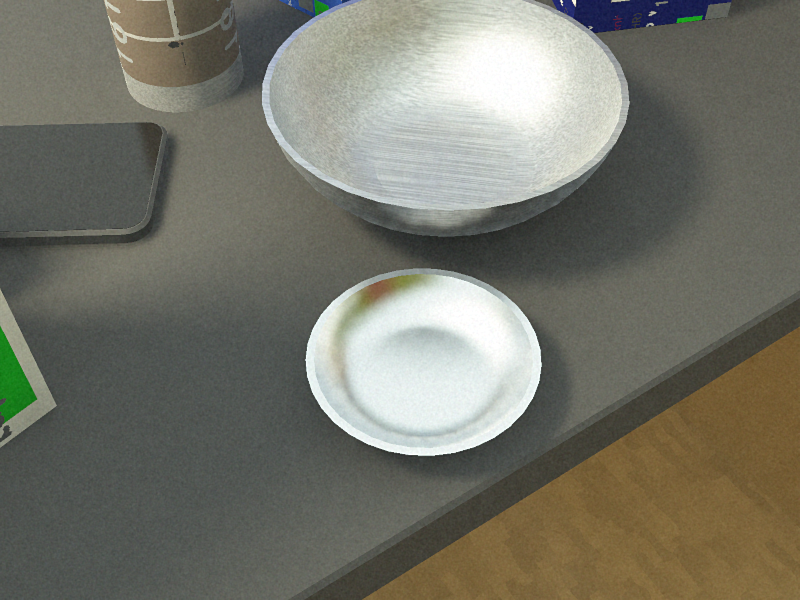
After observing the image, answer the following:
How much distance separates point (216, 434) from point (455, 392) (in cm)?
8.8

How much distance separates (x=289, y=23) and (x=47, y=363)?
9.48 inches

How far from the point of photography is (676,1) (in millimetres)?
504

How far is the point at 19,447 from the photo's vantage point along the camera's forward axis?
34.4 centimetres

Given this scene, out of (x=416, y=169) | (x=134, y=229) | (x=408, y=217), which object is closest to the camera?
(x=408, y=217)

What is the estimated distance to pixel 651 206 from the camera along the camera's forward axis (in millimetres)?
423

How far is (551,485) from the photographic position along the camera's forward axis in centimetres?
107.6

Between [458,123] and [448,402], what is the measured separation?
16.0 centimetres

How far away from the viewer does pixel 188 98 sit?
1.520ft

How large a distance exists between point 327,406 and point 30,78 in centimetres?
26.8

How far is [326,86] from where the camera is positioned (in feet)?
1.456

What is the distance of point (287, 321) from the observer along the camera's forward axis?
0.381m

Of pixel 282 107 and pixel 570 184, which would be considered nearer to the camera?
pixel 570 184

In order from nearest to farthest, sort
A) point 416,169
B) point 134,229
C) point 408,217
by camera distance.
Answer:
point 408,217
point 134,229
point 416,169

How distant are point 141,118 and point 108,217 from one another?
77mm

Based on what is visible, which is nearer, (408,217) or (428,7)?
(408,217)

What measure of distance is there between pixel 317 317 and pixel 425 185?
8.5 centimetres

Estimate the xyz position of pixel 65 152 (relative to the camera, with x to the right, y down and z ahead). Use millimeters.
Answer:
(-152, -67, 437)

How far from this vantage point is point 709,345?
0.372 meters

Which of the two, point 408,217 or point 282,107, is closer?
point 408,217

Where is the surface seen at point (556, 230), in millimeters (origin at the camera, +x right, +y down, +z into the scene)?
(67, -30, 414)

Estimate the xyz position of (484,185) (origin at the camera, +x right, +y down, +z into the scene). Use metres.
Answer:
(0.037, -0.051, 0.427)

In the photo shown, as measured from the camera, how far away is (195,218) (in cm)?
42.0
